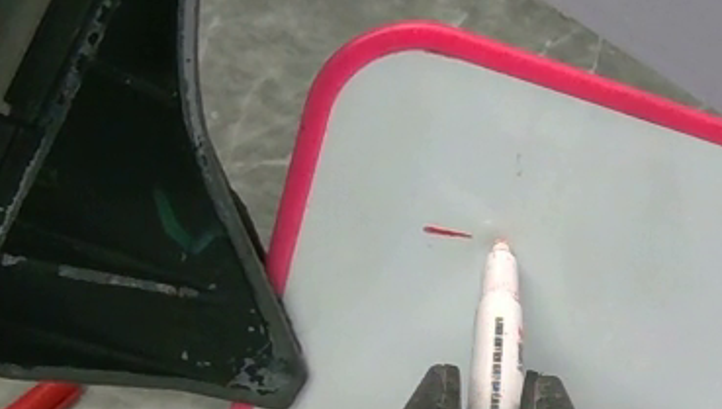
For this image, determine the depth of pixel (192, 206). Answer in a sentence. Its depth is about 18.7 cm.
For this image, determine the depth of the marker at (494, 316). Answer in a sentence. Its depth is about 16.7 cm.
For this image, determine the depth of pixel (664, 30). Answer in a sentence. Its depth is about 59.6 cm.
